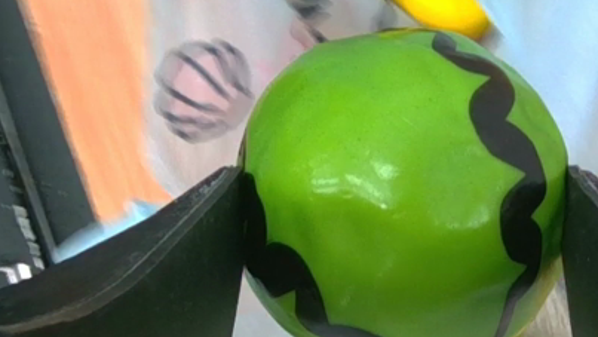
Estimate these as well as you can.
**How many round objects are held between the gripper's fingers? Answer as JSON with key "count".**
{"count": 1}

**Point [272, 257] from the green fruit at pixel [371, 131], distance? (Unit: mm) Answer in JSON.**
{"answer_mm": 35}

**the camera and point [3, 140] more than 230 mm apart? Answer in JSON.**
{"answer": true}

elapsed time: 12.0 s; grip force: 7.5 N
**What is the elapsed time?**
12.0 s

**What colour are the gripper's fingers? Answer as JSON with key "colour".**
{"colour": "black"}

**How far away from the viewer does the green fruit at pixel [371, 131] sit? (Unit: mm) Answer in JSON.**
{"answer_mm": 124}

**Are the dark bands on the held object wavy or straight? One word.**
Wavy

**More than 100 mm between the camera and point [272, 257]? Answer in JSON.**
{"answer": true}

